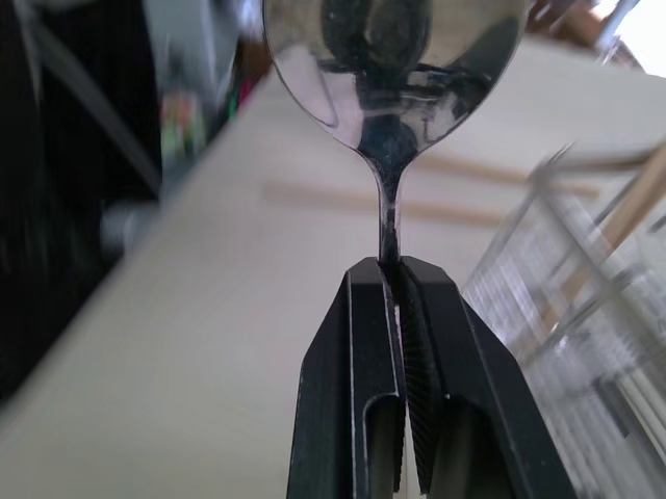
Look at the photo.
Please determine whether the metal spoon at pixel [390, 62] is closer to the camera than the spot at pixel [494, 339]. No
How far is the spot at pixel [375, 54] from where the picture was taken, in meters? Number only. 0.096
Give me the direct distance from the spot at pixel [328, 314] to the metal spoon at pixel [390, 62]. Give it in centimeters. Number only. 6.2
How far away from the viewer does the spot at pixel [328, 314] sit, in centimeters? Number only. 7.3
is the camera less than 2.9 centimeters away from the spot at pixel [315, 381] No
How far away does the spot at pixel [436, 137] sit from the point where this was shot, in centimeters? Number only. 10.2
